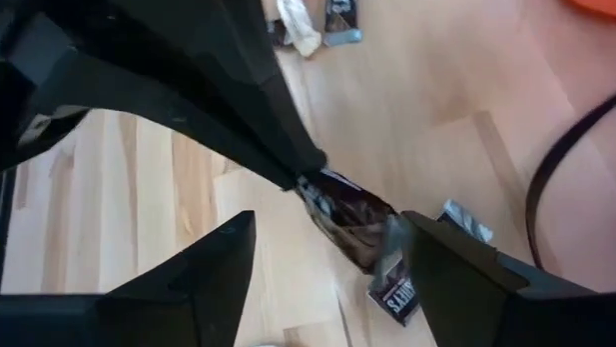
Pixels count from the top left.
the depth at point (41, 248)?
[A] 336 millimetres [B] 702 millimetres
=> A
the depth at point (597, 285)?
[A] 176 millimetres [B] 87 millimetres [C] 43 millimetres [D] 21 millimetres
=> A
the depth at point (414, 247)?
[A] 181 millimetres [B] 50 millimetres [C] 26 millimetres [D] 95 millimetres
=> D
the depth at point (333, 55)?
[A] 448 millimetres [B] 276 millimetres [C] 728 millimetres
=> B
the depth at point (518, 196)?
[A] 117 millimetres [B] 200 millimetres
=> B
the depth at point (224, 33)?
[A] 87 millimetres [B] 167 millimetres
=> A
